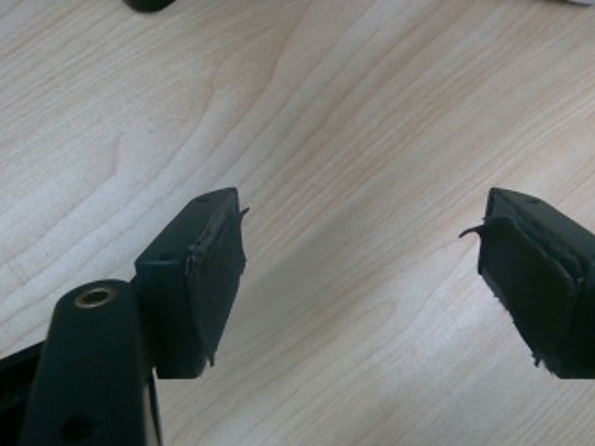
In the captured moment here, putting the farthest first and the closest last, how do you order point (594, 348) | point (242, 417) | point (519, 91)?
1. point (519, 91)
2. point (242, 417)
3. point (594, 348)

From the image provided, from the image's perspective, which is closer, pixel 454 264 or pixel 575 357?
pixel 575 357

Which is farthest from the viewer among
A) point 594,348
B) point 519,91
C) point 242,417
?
point 519,91

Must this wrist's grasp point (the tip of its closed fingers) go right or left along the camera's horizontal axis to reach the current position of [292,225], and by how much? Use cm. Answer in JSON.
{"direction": "left", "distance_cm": 2.1}

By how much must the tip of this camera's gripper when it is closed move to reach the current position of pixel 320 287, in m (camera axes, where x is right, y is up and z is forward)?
(-0.010, -0.020, 0.059)

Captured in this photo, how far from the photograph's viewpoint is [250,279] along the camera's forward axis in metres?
0.17

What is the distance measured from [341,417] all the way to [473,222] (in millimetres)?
101

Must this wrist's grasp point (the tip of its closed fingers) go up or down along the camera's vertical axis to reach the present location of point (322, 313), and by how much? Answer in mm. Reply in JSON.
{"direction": "down", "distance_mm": 30}

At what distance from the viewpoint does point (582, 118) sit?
0.18m

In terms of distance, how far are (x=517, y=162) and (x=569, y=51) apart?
0.218 feet

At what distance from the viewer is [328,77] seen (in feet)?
0.61

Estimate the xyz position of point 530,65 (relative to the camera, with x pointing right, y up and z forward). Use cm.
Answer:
(11.4, 7.7, 18.6)

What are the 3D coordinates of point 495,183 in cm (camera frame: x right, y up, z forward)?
(9.1, 1.8, 17.7)

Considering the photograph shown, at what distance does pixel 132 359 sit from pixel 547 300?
7.6 centimetres

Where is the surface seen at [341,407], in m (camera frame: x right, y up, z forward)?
(0.018, -0.075, 0.163)

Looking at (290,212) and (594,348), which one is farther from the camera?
(290,212)

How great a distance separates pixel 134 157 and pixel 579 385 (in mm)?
216

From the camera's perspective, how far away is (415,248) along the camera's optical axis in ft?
0.57

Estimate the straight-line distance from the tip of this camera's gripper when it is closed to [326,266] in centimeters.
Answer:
6.2

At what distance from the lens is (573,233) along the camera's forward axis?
0.08 metres

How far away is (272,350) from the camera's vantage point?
0.17m

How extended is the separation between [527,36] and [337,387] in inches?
7.43

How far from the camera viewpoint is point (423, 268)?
6.75 inches

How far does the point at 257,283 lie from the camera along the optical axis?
0.17 metres

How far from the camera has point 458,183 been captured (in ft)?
0.58

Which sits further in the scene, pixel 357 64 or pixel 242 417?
pixel 357 64

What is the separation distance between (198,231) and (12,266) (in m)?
0.13
